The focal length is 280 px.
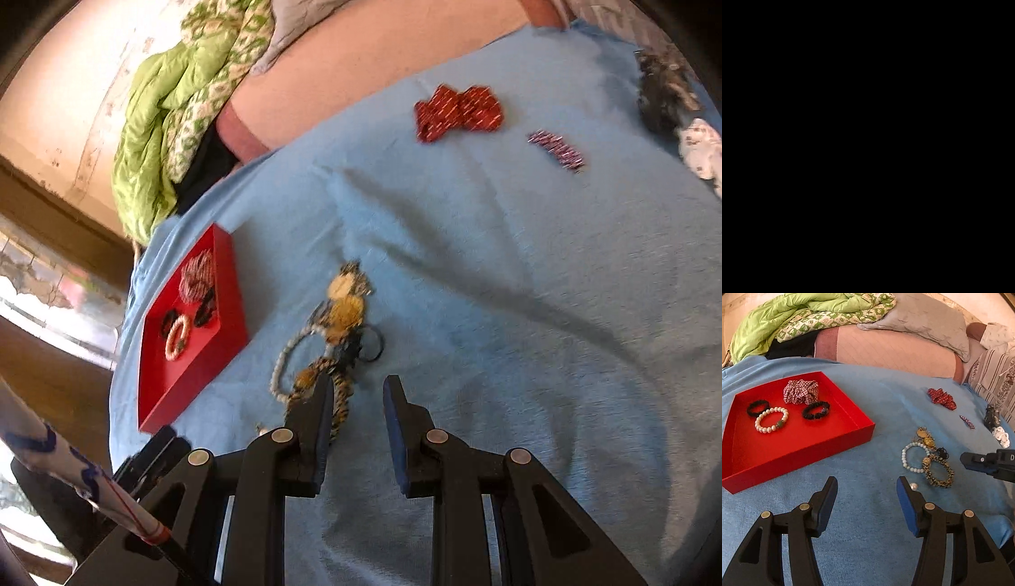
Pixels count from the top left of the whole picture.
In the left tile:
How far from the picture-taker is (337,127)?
368 mm

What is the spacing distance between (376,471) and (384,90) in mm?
508

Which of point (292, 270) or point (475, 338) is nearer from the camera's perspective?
point (475, 338)

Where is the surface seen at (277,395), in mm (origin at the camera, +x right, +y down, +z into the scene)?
(-61, 65, 200)

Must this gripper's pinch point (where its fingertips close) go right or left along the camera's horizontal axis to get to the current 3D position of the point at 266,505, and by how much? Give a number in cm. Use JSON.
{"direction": "left", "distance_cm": 2.2}

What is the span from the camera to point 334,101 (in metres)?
0.416

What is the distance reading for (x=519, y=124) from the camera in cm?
17.7

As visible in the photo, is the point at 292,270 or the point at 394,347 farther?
the point at 292,270

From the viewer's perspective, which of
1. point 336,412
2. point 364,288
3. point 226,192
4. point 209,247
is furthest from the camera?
point 226,192

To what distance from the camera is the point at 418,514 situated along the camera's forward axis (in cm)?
11.2

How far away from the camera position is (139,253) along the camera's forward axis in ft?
2.446

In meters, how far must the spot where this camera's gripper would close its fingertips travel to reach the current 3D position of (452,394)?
0.050

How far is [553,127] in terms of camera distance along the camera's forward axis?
15.4 cm

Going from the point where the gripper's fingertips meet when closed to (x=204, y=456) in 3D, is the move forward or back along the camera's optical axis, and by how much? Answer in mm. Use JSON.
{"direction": "back", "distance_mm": 64}

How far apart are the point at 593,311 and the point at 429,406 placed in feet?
0.338

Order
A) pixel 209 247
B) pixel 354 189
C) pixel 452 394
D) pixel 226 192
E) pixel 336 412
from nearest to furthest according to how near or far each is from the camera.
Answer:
pixel 452 394 → pixel 336 412 → pixel 354 189 → pixel 209 247 → pixel 226 192

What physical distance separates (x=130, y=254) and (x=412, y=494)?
144.4 cm

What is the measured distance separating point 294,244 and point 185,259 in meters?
0.246

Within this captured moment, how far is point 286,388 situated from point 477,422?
0.139 m

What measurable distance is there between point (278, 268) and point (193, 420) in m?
0.199

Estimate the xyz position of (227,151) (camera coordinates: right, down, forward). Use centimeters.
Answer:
(-32.0, -39.9, 55.5)

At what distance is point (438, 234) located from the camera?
0.183m

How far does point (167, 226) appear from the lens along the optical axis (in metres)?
0.607

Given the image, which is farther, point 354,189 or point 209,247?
point 209,247

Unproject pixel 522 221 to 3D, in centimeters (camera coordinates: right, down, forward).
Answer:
(10.7, -5.8, 15.0)

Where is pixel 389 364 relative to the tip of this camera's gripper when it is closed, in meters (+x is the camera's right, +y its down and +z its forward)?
(0.019, -0.005, 0.034)

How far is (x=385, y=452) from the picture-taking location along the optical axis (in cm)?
13.9
